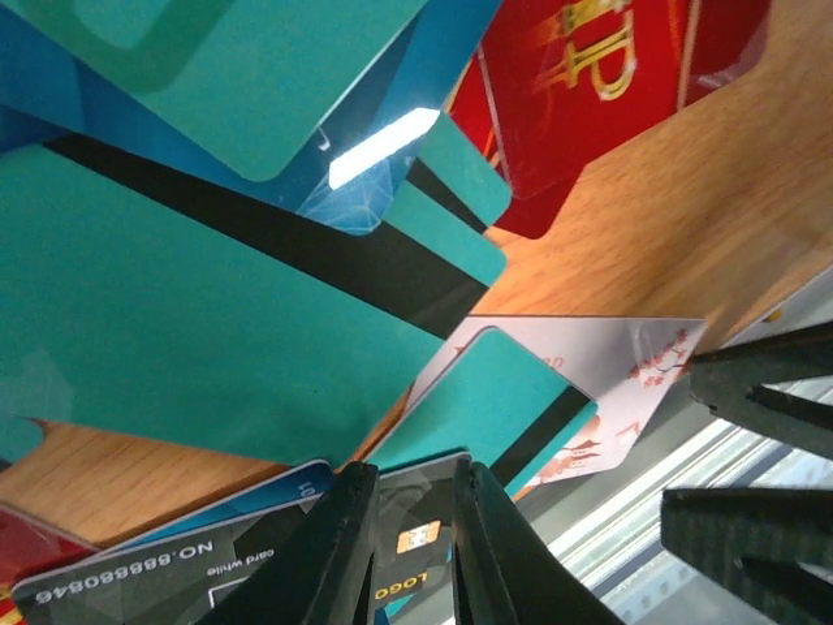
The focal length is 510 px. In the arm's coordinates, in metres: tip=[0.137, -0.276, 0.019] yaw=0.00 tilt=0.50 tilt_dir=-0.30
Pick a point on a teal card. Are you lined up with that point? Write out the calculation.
Teal card: pixel (501, 406)
Where the gripper would land: (391, 448)
Gap right in the picture ≈ 0.026 m
Gap up in the picture ≈ 0.001 m
Picture right, in the arm's axes = (cos(yaw), sin(yaw)) = (cos(0.00), sin(0.00)) = (1.000, 0.000)
Picture up, in the arm's axes = (-sin(yaw), cos(yaw)) = (0.000, 1.000)
Move = gap right * picture right + gap up * picture up = 0.026 * (1.000, 0.000) + 0.001 * (0.000, 1.000) = (0.026, 0.001) m
New position = tip + move = (0.137, -0.276) + (0.026, 0.001) = (0.163, -0.275) m
Distance to move = sqrt(0.026^2 + 0.001^2) = 0.026 m
Lined up (within 0.02 m)? 0.026 >= 0.02, so no
